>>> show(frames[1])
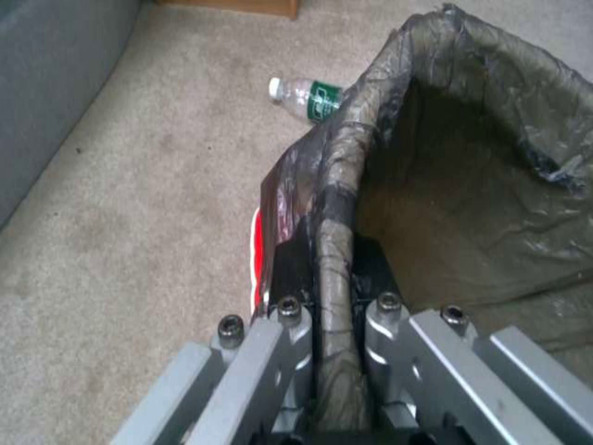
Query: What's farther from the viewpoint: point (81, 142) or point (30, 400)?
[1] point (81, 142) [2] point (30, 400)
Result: [1] point (81, 142)
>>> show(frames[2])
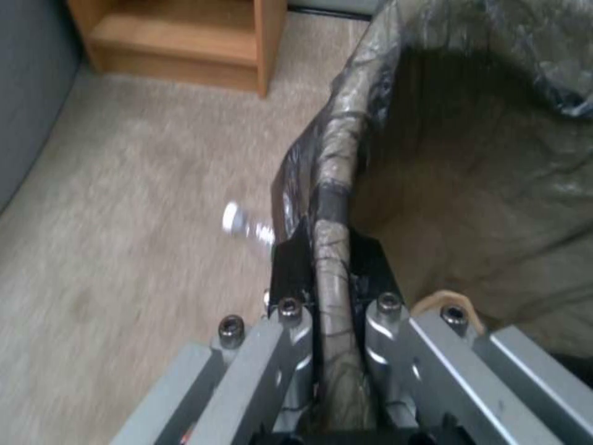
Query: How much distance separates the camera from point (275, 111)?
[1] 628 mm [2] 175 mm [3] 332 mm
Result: [1] 628 mm
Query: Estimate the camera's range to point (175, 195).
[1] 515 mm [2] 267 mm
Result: [1] 515 mm
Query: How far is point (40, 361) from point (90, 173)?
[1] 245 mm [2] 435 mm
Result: [1] 245 mm
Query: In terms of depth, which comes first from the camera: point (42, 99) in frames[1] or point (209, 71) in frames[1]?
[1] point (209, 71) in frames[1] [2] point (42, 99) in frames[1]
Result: [2] point (42, 99) in frames[1]
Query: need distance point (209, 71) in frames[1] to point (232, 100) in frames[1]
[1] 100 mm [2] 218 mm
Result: [1] 100 mm
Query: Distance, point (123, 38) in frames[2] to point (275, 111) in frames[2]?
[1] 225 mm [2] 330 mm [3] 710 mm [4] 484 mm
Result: [2] 330 mm
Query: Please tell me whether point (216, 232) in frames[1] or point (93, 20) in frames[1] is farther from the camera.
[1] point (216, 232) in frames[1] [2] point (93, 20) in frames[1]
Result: [2] point (93, 20) in frames[1]
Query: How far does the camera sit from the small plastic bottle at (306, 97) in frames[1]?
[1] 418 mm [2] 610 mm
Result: [2] 610 mm
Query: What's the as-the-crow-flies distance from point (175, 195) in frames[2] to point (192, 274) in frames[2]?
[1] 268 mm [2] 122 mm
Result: [2] 122 mm
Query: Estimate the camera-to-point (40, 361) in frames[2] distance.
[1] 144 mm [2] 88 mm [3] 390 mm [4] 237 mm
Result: [3] 390 mm
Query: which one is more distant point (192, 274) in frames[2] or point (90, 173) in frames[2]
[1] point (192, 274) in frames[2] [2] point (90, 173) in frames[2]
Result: [2] point (90, 173) in frames[2]
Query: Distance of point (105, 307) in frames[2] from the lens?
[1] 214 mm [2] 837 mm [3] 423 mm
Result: [3] 423 mm
